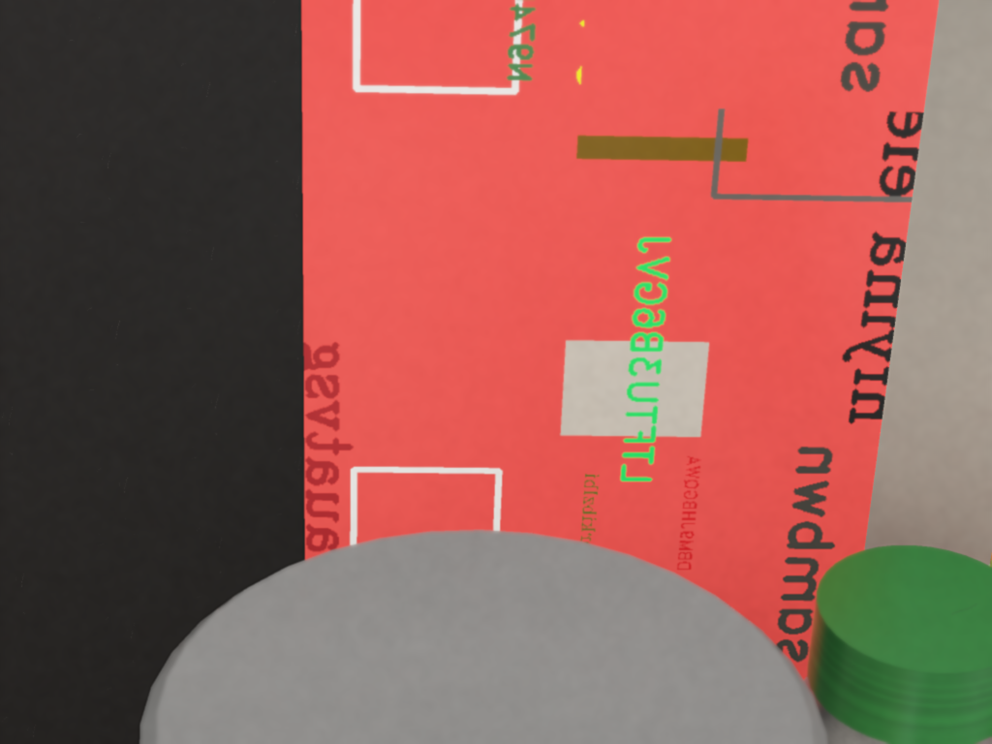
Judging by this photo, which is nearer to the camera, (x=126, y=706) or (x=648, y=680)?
(x=648, y=680)

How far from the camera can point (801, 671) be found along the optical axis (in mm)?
449

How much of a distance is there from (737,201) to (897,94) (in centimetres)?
3.1

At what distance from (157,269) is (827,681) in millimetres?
682

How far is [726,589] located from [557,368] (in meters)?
0.06

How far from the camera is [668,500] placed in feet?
1.41

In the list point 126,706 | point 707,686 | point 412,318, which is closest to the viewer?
point 707,686

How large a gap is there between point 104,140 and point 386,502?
0.53 m

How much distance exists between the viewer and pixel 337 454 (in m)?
0.42

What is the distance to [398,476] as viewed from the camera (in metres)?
0.42

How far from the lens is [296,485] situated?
1.17 meters

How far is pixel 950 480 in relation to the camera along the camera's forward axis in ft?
1.91

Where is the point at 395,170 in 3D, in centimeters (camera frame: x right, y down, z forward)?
(-1.6, -3.2, 39.4)

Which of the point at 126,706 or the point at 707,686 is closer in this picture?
the point at 707,686

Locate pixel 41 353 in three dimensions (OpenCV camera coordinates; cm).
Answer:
(-17.1, -0.7, 92.5)

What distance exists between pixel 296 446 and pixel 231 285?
12.8cm

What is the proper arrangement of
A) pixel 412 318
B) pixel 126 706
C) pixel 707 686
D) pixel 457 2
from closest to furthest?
pixel 707 686 < pixel 457 2 < pixel 412 318 < pixel 126 706

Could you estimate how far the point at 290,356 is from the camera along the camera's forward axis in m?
1.13

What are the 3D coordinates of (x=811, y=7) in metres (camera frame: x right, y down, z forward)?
(0.049, -0.057, 0.382)

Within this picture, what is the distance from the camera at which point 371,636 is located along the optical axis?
0.30 metres

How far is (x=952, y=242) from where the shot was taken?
2.250 feet

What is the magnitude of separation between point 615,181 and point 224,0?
617 mm
